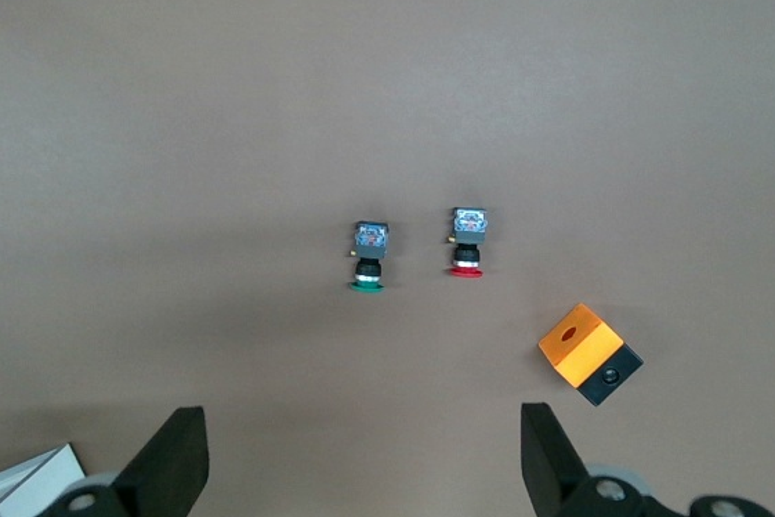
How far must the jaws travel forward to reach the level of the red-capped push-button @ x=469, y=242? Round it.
43 cm

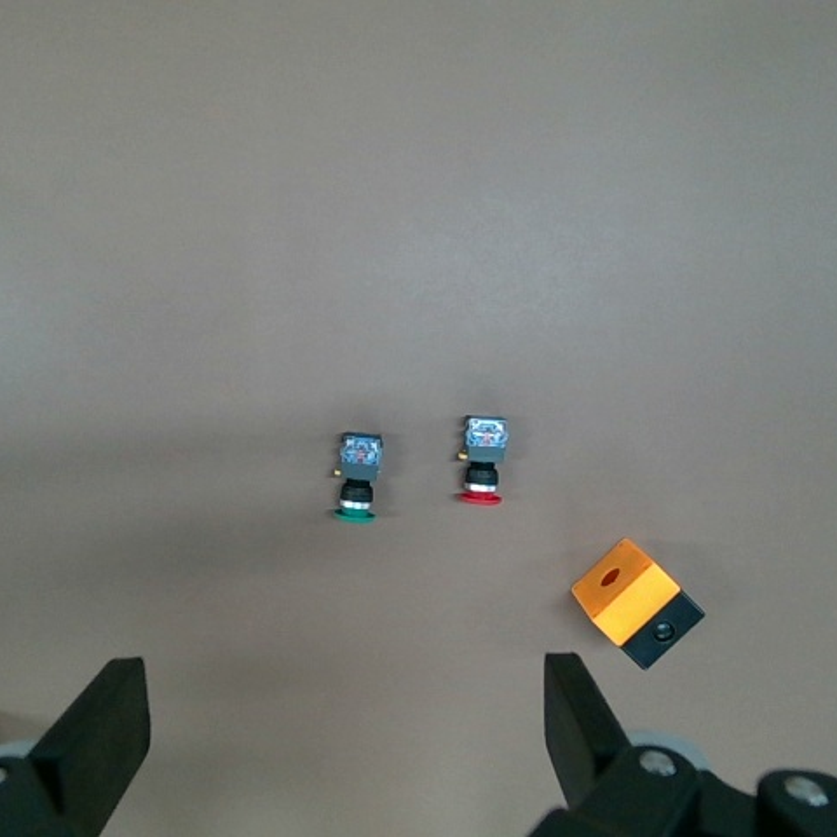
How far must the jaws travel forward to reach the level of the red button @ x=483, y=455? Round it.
43 cm

